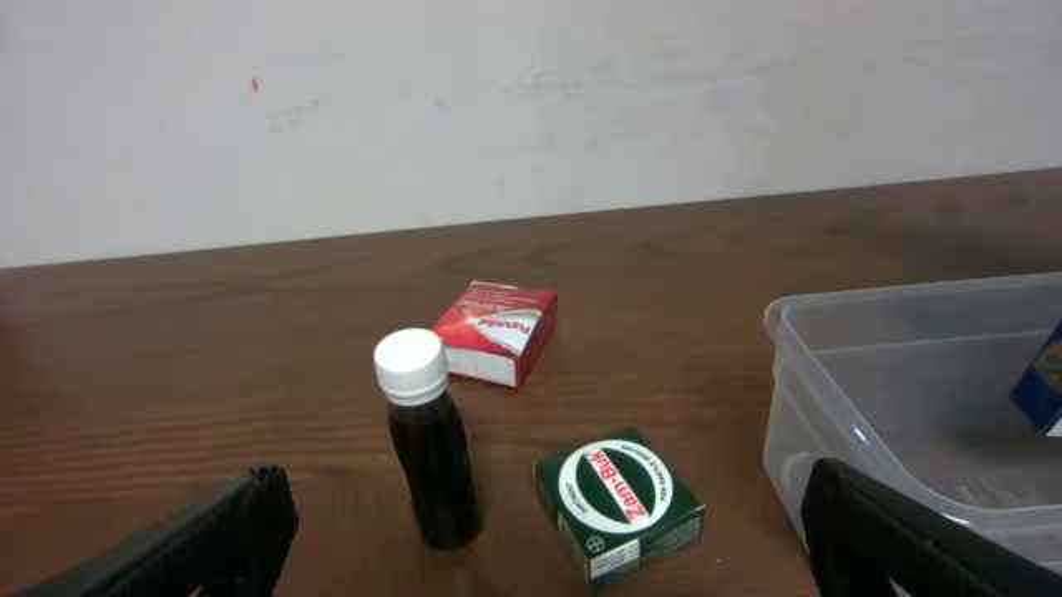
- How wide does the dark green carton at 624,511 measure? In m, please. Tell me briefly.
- Close to 0.061 metres.
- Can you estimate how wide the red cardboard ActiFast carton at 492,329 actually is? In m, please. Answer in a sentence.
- I'd put it at 0.074 metres.
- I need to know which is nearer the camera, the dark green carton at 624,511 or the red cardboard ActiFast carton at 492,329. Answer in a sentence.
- It's the dark green carton.
